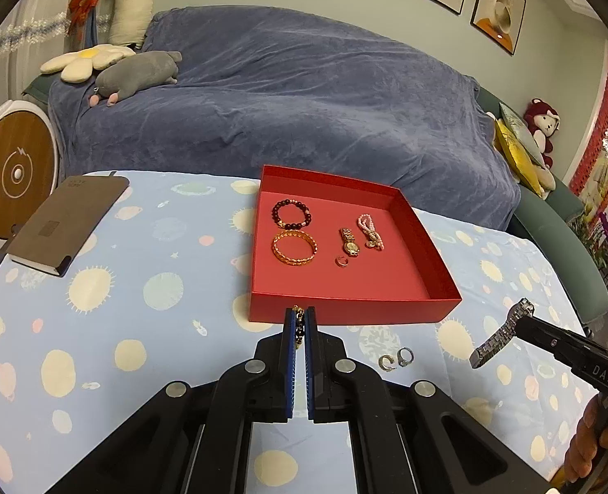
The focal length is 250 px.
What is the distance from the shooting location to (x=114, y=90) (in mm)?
640

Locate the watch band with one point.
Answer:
(500, 335)

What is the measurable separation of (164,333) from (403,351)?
0.817ft

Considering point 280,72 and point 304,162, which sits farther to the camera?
point 280,72

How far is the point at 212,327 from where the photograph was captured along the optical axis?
0.740ft

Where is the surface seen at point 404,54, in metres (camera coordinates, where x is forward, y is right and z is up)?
(1.059, 0.571, 1.096)

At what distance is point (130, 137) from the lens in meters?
0.68

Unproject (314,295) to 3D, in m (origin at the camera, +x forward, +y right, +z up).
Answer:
(0.281, 0.011, -0.054)

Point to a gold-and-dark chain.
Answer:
[299,329]

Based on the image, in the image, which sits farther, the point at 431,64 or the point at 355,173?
the point at 431,64

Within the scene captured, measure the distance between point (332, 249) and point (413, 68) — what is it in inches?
54.67

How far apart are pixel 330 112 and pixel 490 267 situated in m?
0.76

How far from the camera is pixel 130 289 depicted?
0.23 metres

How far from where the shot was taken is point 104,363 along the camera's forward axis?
162 mm

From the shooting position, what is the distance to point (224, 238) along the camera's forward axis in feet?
1.03

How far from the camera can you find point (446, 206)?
935 mm

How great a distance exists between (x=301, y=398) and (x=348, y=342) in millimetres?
78

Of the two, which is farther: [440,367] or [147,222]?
[147,222]

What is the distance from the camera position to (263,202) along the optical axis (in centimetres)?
38.2
